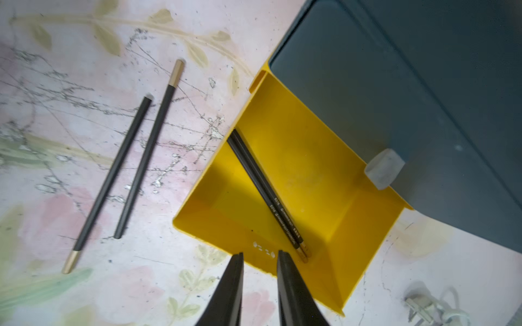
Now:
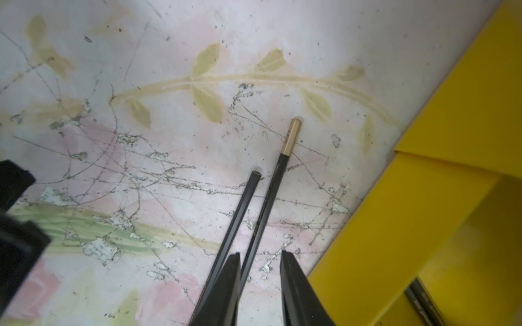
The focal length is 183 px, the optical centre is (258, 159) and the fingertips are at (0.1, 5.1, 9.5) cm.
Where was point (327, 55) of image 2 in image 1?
[203, 21]
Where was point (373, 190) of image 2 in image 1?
[238, 121]
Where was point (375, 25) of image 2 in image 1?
[236, 8]
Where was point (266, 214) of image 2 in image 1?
[154, 135]
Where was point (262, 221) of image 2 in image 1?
[151, 141]
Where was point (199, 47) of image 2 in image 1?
out of view
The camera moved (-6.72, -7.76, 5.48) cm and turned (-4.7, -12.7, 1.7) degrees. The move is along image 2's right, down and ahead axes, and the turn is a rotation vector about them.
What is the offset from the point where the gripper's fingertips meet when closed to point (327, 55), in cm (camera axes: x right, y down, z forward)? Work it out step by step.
Same point in image 1: (203, 21)
Lens distortion: small
Corrected for the turn = (203, 21) rotated by (4.7, 12.7, -1.7) degrees = (239, 4)
Disparity in x = 239 − 327 = -88 px
Pixels from centre = 239 − 258 = -19 px
Depth = (focal length × move right − pixels from centre × move ahead) / disparity = (183 × (-6.72) − (-19) × 5.48) / (-88) = (-1229.76 − (-104.12)) / (-88) = -1125.64 / (-88) = 12.8 cm
Right of the camera ≈ 4.8 cm
Down from the camera ≈ -6.8 cm
From the fingertips = (right, down, depth) − fingertips = (4.8, -6.8, 12.8) − (0.1, 5.1, 9.5) = (4.7, -11.9, 3.3) cm
Between the fingers? no
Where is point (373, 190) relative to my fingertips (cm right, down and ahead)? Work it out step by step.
Same point in image 1: (238, 121)
Lens distortion: small
Corrected for the turn = (238, 121) rotated by (4.7, 12.7, -1.7) degrees = (277, 105)
Disparity in x = 277 − 373 = -96 px
Pixels from centre = 277 − 258 = 19 px
Depth = (focal length × move right − pixels from centre × move ahead) / disparity = (183 × (-6.72) − 19 × 5.48) / (-96) = (-1229.76 − 104.12) / (-96) = -1333.88 / (-96) = 13.9 cm
Right of the camera ≈ 8.7 cm
Down from the camera ≈ 2.2 cm
From the fingertips = (right, down, depth) − fingertips = (8.7, 2.2, 13.9) − (0.1, 5.1, 9.5) = (8.6, -2.9, 4.4) cm
Between the fingers? no
